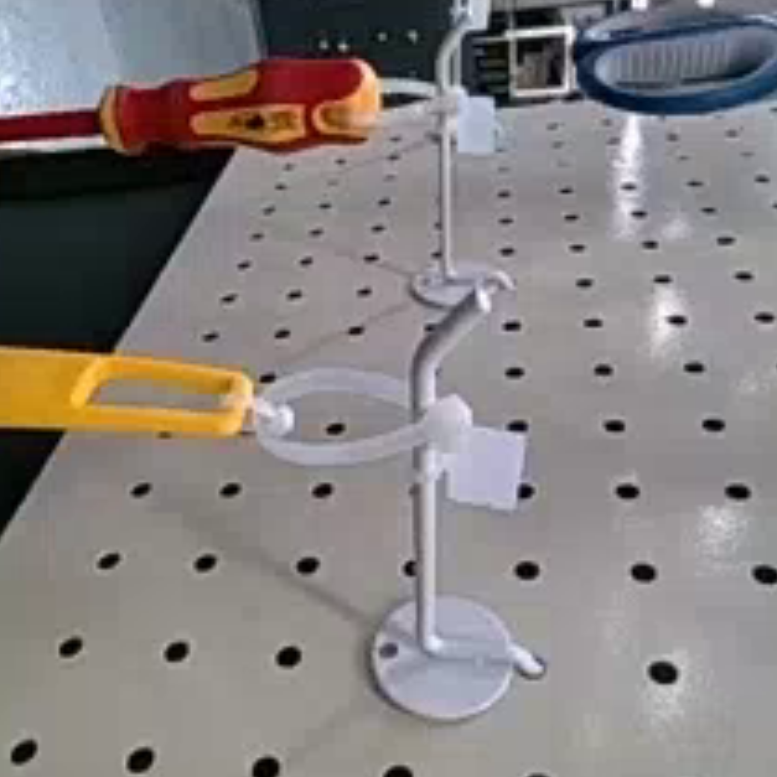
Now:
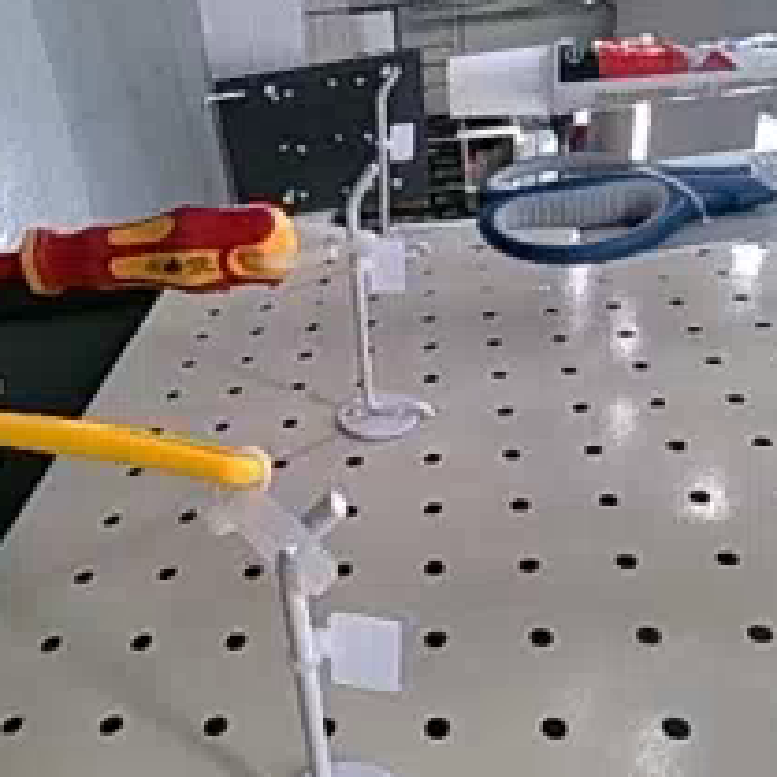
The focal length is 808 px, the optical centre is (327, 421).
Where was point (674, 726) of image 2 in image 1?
[765, 573]
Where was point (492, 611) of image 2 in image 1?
[578, 468]
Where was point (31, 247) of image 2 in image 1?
[110, 103]
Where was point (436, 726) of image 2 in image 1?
[526, 569]
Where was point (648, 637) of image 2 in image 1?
[737, 493]
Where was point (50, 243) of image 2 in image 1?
[130, 99]
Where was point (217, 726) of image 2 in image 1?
[309, 565]
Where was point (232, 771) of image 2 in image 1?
[326, 605]
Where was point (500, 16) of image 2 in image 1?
out of view
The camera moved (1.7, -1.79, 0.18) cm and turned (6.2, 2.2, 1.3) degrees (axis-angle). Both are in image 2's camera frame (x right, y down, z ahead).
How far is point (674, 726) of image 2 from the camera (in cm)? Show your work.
In image 1: (765, 573)
Lens distortion: small
With the camera's turn undone = (765, 573) rotated by (-6.2, -2.2, -1.3) degrees = (741, 652)
Disparity in y = 652 - 726 = -74 px
Pixels from centre = 652 - 421 = 231 px
Depth = (focal length * move down - pixels from centre * move ahead) / disparity = (808 * (-1.79) - 231 * 0.18) / (-74) = (-1446.32 - 41.58) / (-74) = -1487.9 / (-74) = 20.1 cm
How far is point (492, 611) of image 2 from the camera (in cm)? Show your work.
In image 1: (578, 468)
Lens distortion: small
With the camera's turn undone = (578, 468) rotated by (-6.2, -2.2, -1.3) degrees = (549, 550)
Disparity in y = 550 - 611 = -61 px
Pixels from centre = 550 - 421 = 129 px
Depth = (focal length * move down - pixels from centre * move ahead) / disparity = (808 * (-1.79) - 129 * 0.18) / (-61) = (-1446.32 - 23.22) / (-61) = -1469.54 / (-61) = 24.1 cm
